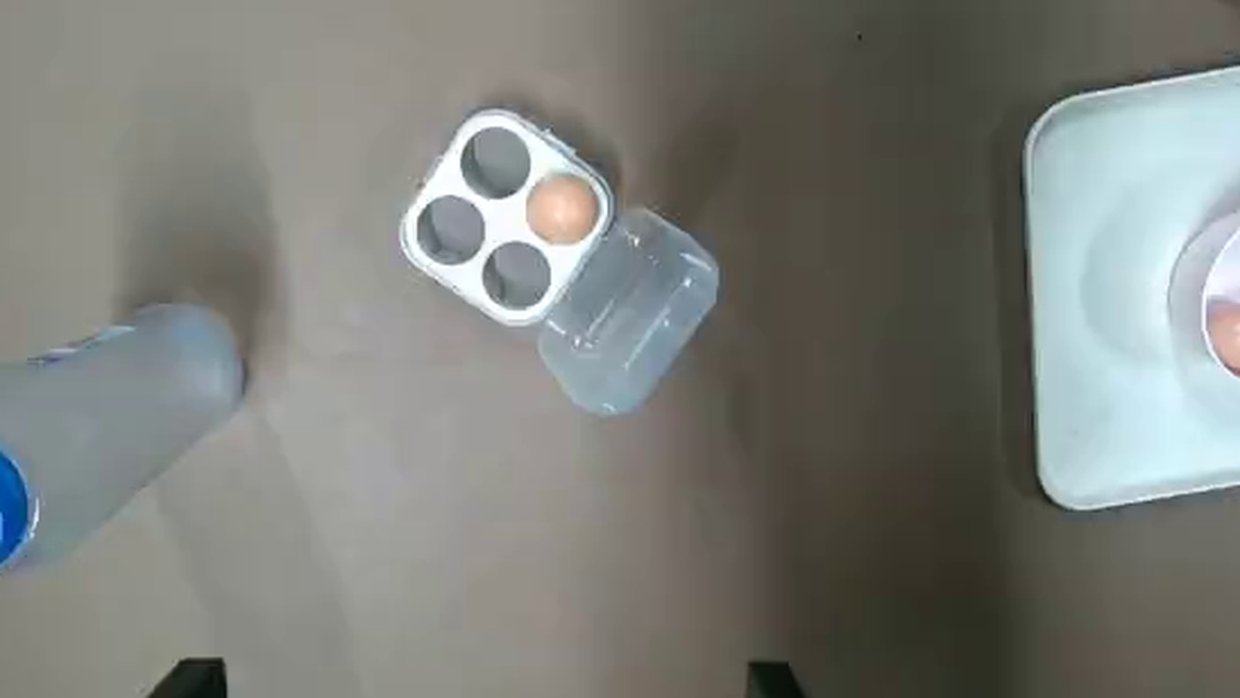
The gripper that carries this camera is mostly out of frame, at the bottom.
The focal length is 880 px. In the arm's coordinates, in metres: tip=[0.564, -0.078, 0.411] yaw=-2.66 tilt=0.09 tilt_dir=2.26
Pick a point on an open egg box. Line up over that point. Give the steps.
Open egg box: at (506, 245)
Going straight down, the gripper lands at: (524, 329)
Offset right in the image ≈ -0.009 m
Offset up in the image ≈ 0.054 m
Image right, in the arm's axes = (cos(yaw), sin(yaw)) = (cos(-2.66), sin(-2.66)) = (-0.886, -0.463)
Image up, in the arm's axes = (-sin(yaw), cos(yaw)) = (0.463, -0.886)
Move = offset right × image right + offset up × image up = -0.009 × (-0.886, -0.463) + 0.054 × (0.463, -0.886) = (0.033, -0.044) m
Target = tip + move = (0.564, -0.078) + (0.033, -0.044) = (0.597, -0.122) m
Distance to move = √(0.033² + (-0.044)²) = 0.055 m
Lined up already (within 0.02 m)? 0.055 ≥ 0.02, so no
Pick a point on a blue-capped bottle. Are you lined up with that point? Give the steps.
Blue-capped bottle: at (39, 456)
Going straight down, the gripper lands at: (524, 329)
Offset right in the image ≈ -0.191 m
Offset up in the image ≈ -0.016 m
Image right, in the arm's axes = (cos(yaw), sin(yaw)) = (cos(-2.66), sin(-2.66)) = (-0.886, -0.463)
Image up, in the arm's axes = (-sin(yaw), cos(yaw)) = (0.463, -0.886)
Move = offset right × image right + offset up × image up = -0.191 × (-0.886, -0.463) + (-0.016) × (0.463, -0.886) = (0.162, 0.103) m
Target = tip + move = (0.564, -0.078) + (0.162, 0.103) = (0.726, 0.025) m
Distance to move = √(0.162² + 0.103²) = 0.192 m
Lined up (within 0.02 m)? 0.192 ≥ 0.02, so no
